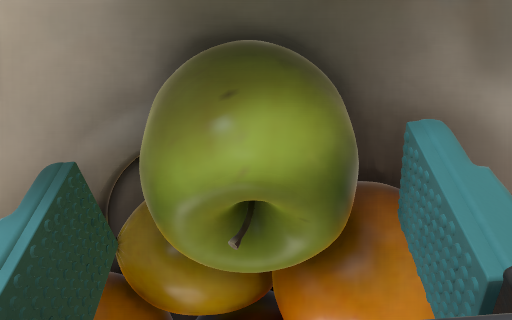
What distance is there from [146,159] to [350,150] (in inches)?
2.40

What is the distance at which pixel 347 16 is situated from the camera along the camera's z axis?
139 mm

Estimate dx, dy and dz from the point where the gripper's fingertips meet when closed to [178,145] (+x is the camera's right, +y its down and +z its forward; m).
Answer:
(-0.018, -0.013, -0.016)

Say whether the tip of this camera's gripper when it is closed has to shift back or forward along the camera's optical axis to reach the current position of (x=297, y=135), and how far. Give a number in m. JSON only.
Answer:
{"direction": "back", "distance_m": 0.019}

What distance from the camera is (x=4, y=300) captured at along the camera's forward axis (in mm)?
89

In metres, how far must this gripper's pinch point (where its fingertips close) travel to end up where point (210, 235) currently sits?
0.02

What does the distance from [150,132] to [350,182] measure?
2.44 inches

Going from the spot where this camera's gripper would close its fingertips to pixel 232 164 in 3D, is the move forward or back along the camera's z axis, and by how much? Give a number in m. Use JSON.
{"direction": "back", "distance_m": 0.021}

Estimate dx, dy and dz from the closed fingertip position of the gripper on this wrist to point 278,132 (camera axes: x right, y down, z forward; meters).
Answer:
(0.009, -0.017, -0.020)

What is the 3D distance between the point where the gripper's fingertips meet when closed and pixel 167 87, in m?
0.04

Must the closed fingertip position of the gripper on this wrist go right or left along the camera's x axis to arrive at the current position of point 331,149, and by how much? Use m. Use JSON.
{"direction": "right", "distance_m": 0.024}

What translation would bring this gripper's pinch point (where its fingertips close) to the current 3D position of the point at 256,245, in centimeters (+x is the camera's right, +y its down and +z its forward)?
(0.4, 1.9, 0.7)

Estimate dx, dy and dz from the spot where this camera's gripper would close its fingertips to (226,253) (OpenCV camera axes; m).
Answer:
(-0.006, 0.021, 0.006)

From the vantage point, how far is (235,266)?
0.14m

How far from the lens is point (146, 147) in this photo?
127 millimetres

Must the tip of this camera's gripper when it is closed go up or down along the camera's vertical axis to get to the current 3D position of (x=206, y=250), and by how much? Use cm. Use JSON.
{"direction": "down", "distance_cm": 2.0}

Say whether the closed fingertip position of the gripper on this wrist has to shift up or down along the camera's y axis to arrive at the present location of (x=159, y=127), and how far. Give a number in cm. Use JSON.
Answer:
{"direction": "up", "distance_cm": 1.9}

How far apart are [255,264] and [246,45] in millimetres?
72

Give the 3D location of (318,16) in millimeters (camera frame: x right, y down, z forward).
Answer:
(21, -48, 141)

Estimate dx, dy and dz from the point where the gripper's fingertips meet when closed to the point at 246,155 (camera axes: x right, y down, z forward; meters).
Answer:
(0.001, -0.011, -0.022)
